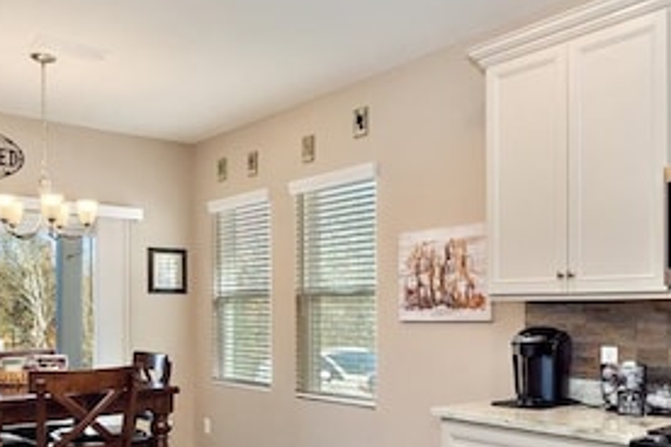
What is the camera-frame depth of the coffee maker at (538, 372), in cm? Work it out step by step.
Edges: (541, 326), (541, 408)
Actual size parallel to the image plane ≈ 34.2 cm
Size in the image = 408 - 326 = 82 px
Focal length ≈ 770 px
Depth = focal length · actual size / size in the image = 770 · 34.2 / 82 = 321.1 cm
